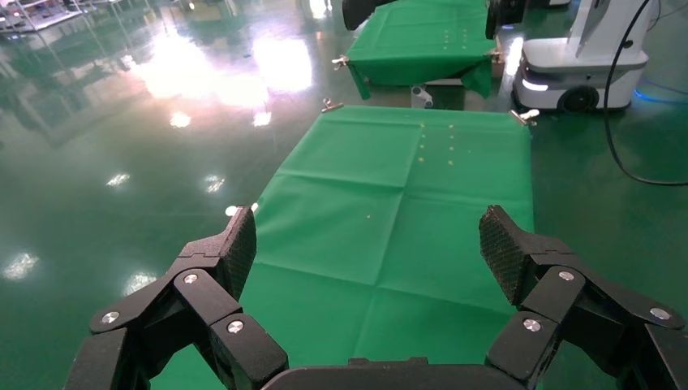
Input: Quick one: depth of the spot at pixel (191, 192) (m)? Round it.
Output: approximately 1.66 m
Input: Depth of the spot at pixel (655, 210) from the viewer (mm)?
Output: approximately 1291 mm
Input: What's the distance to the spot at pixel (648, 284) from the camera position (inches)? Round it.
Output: approximately 42 in
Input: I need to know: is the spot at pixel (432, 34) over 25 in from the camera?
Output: yes
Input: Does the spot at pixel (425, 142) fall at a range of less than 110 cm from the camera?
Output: yes
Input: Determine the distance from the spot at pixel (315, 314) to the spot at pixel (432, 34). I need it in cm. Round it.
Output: approximately 130 cm
